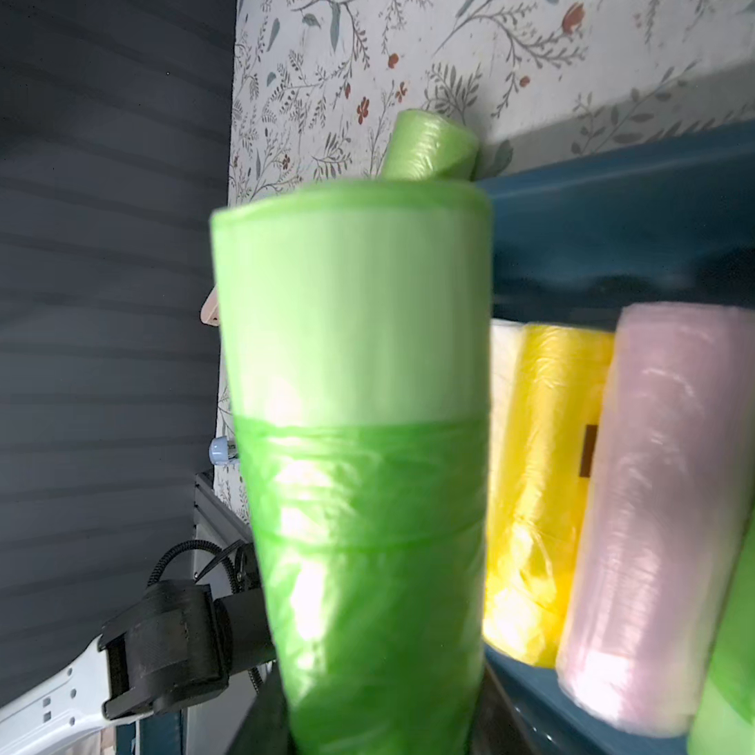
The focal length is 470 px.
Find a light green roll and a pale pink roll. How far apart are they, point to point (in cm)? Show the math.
Light green roll: at (433, 148), depth ≈ 23.8 cm
Pale pink roll: at (700, 358), depth ≈ 13.6 cm
Offset in the image plane ≈ 13.0 cm
Depth offset = 23.8 - 13.6 = 10.2 cm
Total distance = √(offset in the image plane² + depth offset²) = √(13.0² + 10.2²) = 16.5 cm
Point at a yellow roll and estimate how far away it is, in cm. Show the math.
Location: (562, 355)
Opposite edges: (512, 656), (570, 328)
Size in pixels = √((570 - 512)² + (656 - 328)²) = 333 px
True size ≈ 12.5 cm
Depth = focal length × true size / size in pixels = 470 × 12.5 / 333 = 17.6 cm
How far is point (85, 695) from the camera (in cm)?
35.3
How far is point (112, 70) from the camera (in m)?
0.562
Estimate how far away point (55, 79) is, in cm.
53.0
